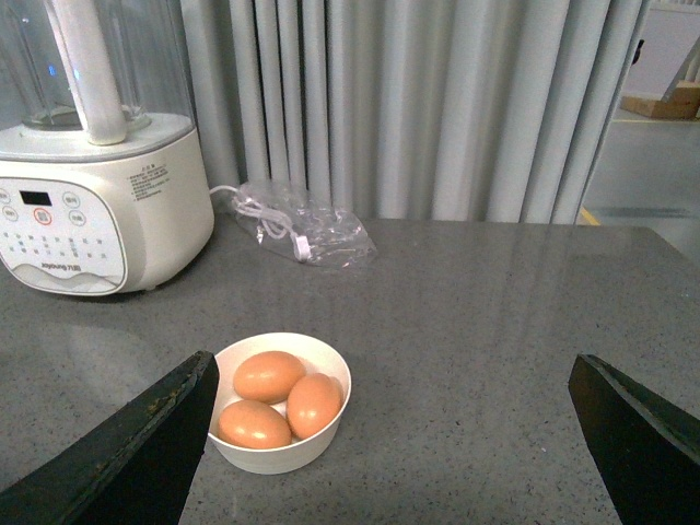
Prompt: Depth check: which is nearer the camera, the white bowl at x=282, y=453 or the surface at x=26, y=210?
Response: The white bowl at x=282, y=453

Prompt: Could you tell me how far apart the surface at x=515, y=62 and the white bowl at x=282, y=453 really are? Answer in cm.
Response: 60.3 cm

Prompt: What depth would a depth sensor at the camera report for the surface at x=246, y=229? Answer in cm.
Response: 68.0 cm

Prompt: In the actual world, the surface at x=327, y=494 is how far from the surface at x=26, y=210? Answer in cm.
Response: 39.1 cm

Prompt: What depth does the camera see the surface at x=515, y=62 at? Answer in cm.
Response: 62.0 cm

Prompt: Give me the depth of the surface at x=489, y=69. Answer in cm.
Response: 60.2 cm

